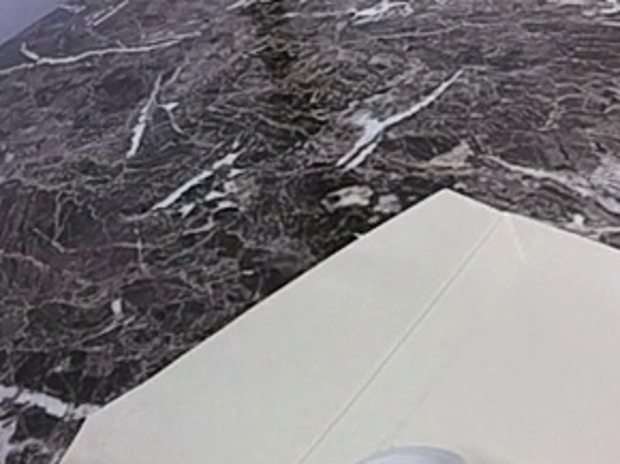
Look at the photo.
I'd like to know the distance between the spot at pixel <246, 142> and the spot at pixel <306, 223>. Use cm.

Around 6.9cm, point to point.

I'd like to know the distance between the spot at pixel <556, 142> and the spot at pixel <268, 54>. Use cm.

Around 17.7cm, point to point.

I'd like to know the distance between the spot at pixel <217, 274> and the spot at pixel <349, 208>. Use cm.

Around 4.6cm, point to point.

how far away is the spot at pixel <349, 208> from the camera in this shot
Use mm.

About 230mm from the camera.

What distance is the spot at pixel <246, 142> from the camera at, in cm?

About 28.7cm from the camera.

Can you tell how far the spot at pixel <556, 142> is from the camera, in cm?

The camera is 22.3cm from the spot at pixel <556, 142>.

